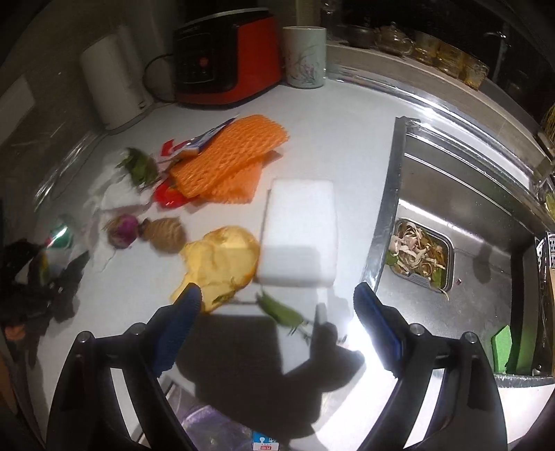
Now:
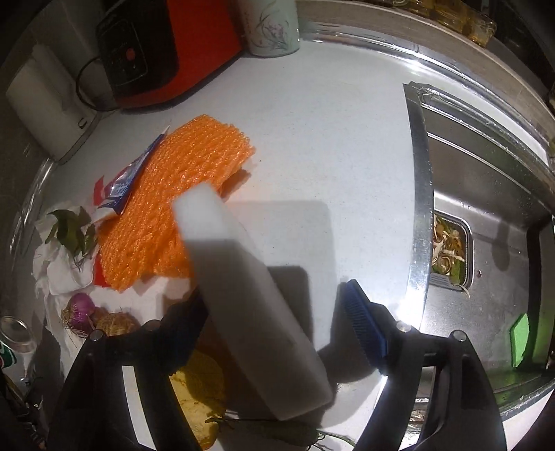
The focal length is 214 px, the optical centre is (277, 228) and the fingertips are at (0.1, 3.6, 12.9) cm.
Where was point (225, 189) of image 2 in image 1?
[265, 160]
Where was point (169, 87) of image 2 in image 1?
[226, 94]
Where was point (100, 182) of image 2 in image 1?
[169, 143]
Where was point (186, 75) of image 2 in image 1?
[241, 88]
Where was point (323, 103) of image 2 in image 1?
[334, 125]
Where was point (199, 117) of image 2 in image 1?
[256, 115]
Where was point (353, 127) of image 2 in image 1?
[352, 141]
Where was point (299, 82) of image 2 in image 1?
[320, 108]
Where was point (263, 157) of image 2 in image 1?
[291, 147]
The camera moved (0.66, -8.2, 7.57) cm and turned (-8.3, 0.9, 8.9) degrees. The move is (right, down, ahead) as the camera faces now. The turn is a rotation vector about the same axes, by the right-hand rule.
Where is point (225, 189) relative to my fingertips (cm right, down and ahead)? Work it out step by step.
Match in image 1: (265, 160)
Lens distortion: small
With the camera's turn undone = (265, 160) rotated by (8.3, -0.9, -8.9) degrees = (247, 127)
Shift in y = 127 - 189 = -62 px
Pixels from centre = 127 - 228 = -101 px
Depth = (focal length · move down - pixels from centre · move ahead) / shift = (214 · (-8.2) - (-101) · 7.57) / (-62) = (-1754.8 - (-764.57)) / (-62) = -990.23 / (-62) = 16.0 cm
Right of the camera = (x - centre x) · depth / focal length = (225 - 277) · 16.0 / 214 = -3.9 cm
Down from the camera = (y - centre y) · depth / focal length = (189 - 228) · 16.0 / 214 = -2.9 cm
From the fingertips = (right, down, depth) - fingertips = (-3.9, -2.9, 16.0) - (0.1, 3.6, 12.9) = (-4.0, -6.5, 3.1) cm
Between the fingers? no
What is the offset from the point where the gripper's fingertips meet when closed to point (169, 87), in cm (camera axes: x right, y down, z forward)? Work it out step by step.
Match in image 1: (226, 94)
Lens distortion: too large to triangulate
Estimated depth ≈ 19.9 cm
Right of the camera ≈ -13.5 cm
Down from the camera ≈ -17.7 cm
From the fingertips = (right, down, depth) - fingertips = (-13.5, -17.7, 19.9) - (0.1, 3.6, 12.9) = (-13.6, -21.3, 7.0) cm
Between the fingers? no
